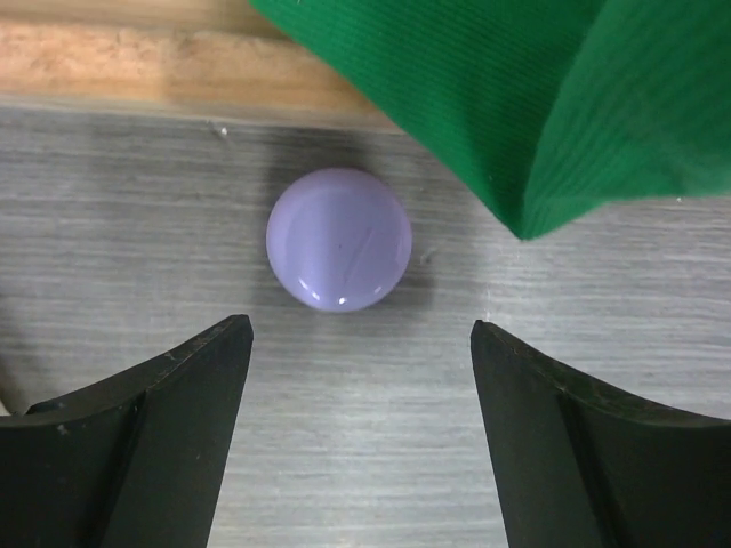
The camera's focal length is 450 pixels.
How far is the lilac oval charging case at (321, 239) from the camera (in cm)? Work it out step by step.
True size ≈ 4.8 cm
Edges: (266, 239), (411, 239)
Size in pixels = 411 - 266 = 145 px
Distance from the camera = focal length · true size / size in pixels = 450 · 4.8 / 145 = 14.9 cm
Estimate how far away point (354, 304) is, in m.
0.151
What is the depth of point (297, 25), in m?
0.100
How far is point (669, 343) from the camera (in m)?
0.188
